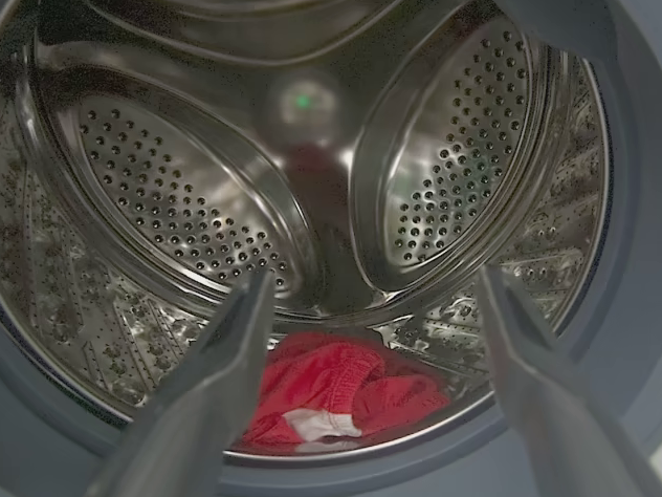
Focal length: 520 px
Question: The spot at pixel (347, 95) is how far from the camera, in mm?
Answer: 520 mm.

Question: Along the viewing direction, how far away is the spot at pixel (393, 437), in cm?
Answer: 34 cm.

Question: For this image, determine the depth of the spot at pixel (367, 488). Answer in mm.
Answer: 305 mm.

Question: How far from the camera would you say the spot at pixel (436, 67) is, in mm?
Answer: 511 mm.

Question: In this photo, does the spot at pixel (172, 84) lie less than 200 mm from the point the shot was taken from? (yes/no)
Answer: No.

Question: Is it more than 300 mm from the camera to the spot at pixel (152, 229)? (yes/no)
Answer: Yes.

